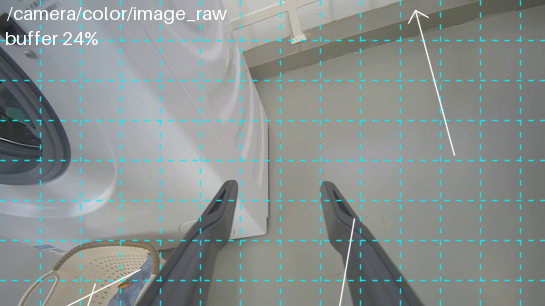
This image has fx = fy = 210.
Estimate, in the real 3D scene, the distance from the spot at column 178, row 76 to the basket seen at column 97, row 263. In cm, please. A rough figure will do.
Roughly 47 cm.
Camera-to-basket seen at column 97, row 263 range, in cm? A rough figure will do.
It's 44 cm away.
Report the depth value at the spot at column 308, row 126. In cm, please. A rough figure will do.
Close to 64 cm.
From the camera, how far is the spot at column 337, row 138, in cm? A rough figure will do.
I'd say 57 cm.
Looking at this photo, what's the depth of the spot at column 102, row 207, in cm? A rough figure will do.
34 cm, roughly.
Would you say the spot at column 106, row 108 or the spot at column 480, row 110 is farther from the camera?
The spot at column 480, row 110 is the more distant one.
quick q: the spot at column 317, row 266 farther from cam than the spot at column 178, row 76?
Yes.
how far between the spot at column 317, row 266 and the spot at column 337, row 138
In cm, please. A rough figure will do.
approx 33 cm
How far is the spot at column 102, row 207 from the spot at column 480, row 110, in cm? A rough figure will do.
approx 81 cm
